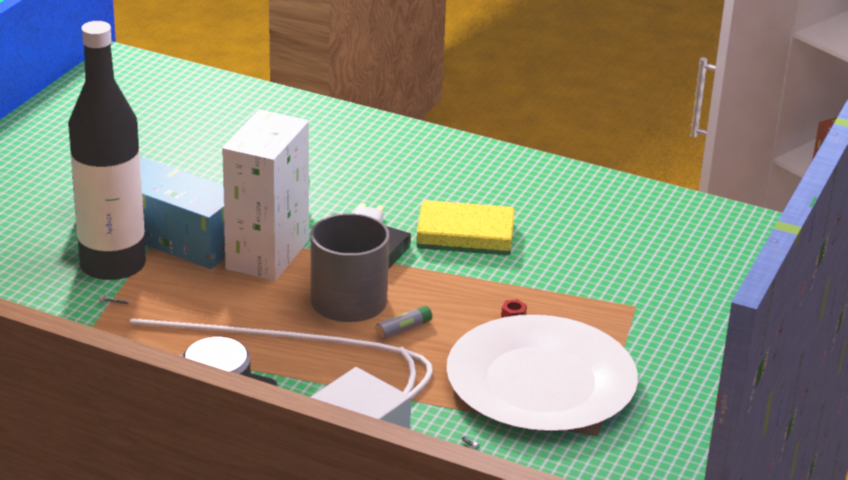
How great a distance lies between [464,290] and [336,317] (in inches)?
6.26

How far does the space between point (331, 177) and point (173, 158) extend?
20.6cm

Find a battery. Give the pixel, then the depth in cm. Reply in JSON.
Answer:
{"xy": [404, 322], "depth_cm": 198.2}

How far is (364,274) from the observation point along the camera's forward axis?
77.74 inches

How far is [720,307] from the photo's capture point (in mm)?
2055

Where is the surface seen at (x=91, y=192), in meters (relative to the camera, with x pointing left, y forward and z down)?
(0.369, 1.997, -0.053)

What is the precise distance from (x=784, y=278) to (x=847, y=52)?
152.7cm

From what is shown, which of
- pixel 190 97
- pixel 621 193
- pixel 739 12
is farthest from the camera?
pixel 739 12

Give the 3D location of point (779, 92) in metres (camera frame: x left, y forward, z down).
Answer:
(-0.593, 3.004, -0.246)

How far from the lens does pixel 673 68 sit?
3899 millimetres

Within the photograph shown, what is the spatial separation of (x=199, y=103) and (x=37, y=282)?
18.03 inches

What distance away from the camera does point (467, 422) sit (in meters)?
1.862

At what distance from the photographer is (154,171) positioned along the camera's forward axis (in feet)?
6.974

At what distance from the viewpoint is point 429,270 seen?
6.881 ft

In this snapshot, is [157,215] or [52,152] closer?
[157,215]

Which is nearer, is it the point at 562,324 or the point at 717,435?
the point at 717,435

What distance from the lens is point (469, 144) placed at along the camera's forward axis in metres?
2.351

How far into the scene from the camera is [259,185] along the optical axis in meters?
2.005

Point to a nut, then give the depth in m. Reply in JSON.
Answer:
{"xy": [513, 308], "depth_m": 2.030}
